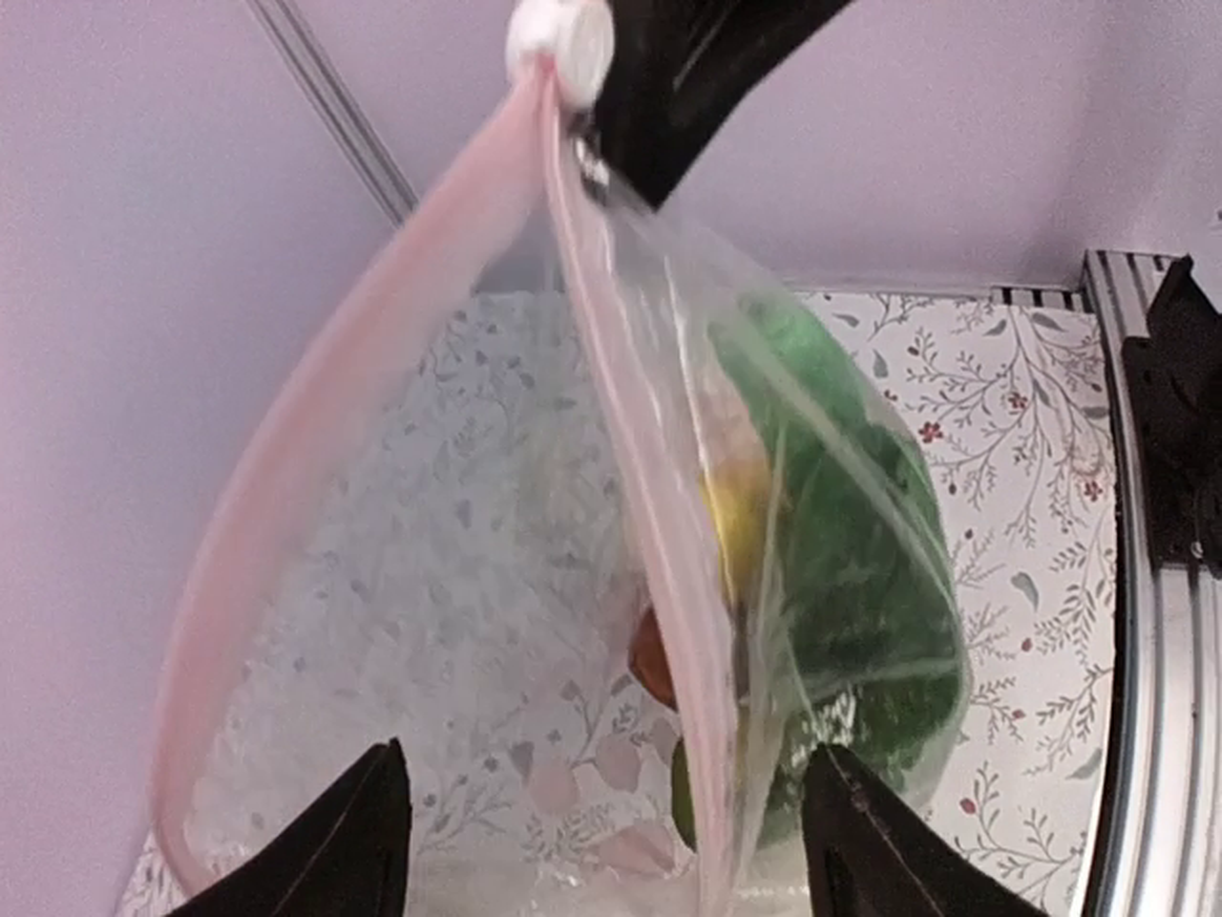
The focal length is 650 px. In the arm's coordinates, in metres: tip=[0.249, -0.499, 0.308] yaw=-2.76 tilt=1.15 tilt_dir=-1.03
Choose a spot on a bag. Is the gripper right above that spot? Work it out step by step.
Bag: pixel (592, 539)
Spot straight below the gripper: (784, 852)
Error right in the picture ≈ -0.116 m
Error up in the picture ≈ 0.236 m
Picture right, in the arm's axes = (cos(yaw), sin(yaw)) = (cos(-2.76), sin(-2.76)) = (-0.928, -0.372)
Picture up, in the arm's axes = (-sin(yaw), cos(yaw)) = (0.372, -0.928)
Move = error right × picture right + error up × picture up = -0.116 × (-0.928, -0.372) + 0.236 × (0.372, -0.928) = (0.195, -0.176) m
Goal = tip + move = (0.249, -0.499) + (0.195, -0.176) = (0.444, -0.675) m
Distance to move = √(0.195² + (-0.176)²) = 0.263 m
Lined up (within 0.02 m)? 0.263 ≥ 0.02, so no
